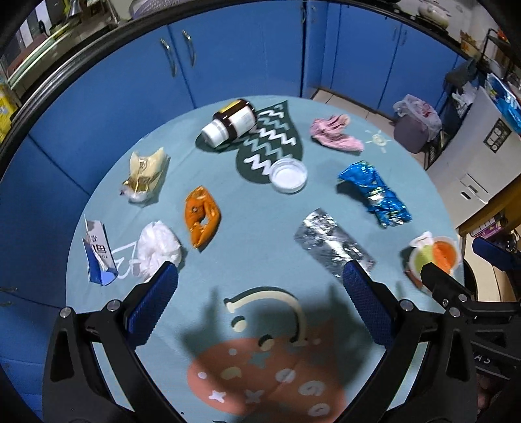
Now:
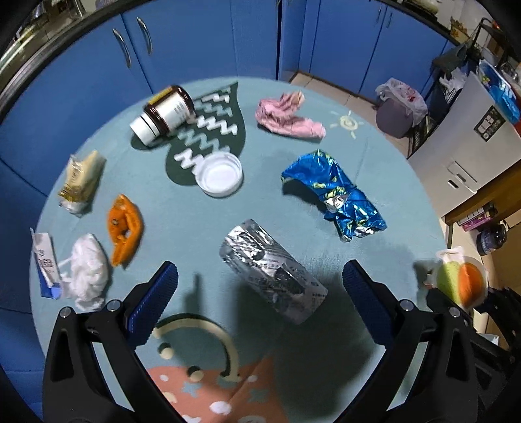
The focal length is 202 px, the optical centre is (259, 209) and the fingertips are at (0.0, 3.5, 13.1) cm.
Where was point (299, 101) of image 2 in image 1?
[346, 122]
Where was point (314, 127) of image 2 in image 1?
[355, 142]
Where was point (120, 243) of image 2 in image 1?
[197, 229]
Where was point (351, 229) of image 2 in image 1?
[388, 218]
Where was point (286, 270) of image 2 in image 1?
[348, 244]
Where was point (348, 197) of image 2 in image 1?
[385, 195]
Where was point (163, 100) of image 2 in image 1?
[232, 110]
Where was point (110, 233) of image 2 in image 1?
[187, 219]
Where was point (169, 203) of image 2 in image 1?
[242, 197]
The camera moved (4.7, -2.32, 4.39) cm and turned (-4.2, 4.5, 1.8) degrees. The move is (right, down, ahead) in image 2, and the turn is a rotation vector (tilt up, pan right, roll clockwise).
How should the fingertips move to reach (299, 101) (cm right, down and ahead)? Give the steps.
Same point in image 1: (346, 122)
Lens distortion: too large to triangulate
Depth by eye: about 16.7 cm
Right of the camera: about 3.7 cm
Down from the camera: about -10.1 cm
Offset = (right, down, depth) - fingertips = (3.7, -10.1, 16.7) - (0.0, 3.5, 13.1) = (3.7, -13.6, 3.6) cm
Would the fingertips close on that exact spot? no
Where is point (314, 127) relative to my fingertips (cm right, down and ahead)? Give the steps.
Same point in image 1: (355, 142)
Lens distortion: too large to triangulate
Depth by eye: about 18.9 cm
Right of the camera: about 5.5 cm
Down from the camera: about -8.4 cm
Offset = (right, down, depth) - fingertips = (5.5, -8.4, 18.9) - (0.0, 3.5, 13.1) = (5.5, -11.9, 5.8) cm
Would the fingertips close on that exact spot? no
